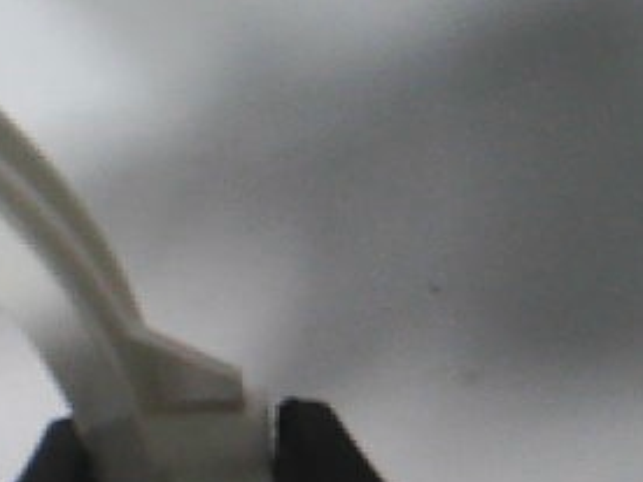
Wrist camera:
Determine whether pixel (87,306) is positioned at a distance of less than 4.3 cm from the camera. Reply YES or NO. NO.
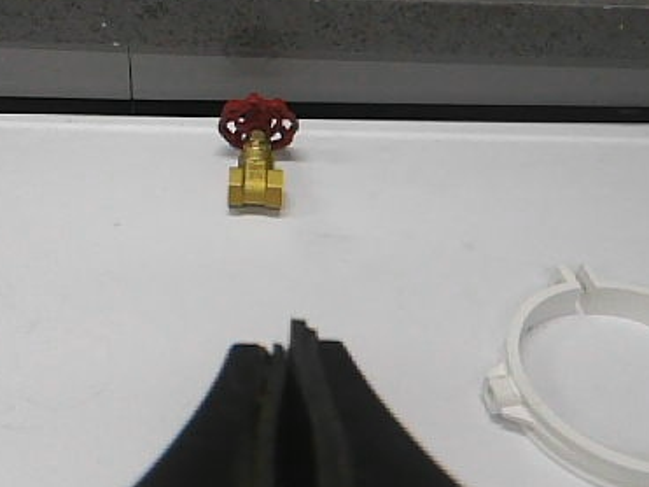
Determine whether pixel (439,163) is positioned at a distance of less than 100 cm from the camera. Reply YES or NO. YES.
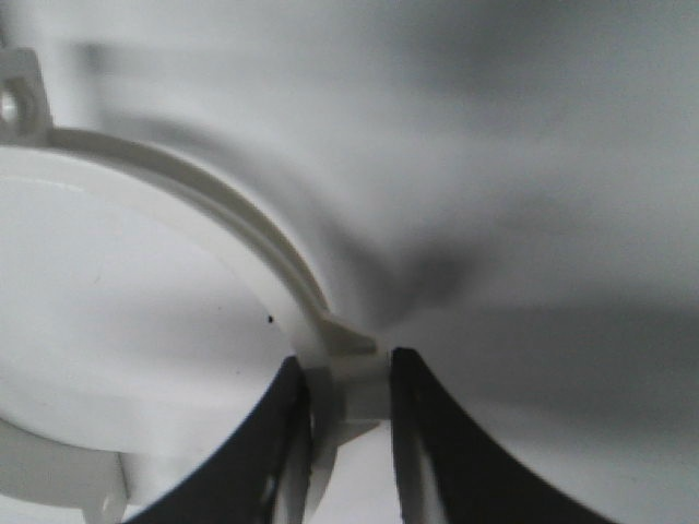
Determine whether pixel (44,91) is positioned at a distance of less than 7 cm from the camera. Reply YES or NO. NO.
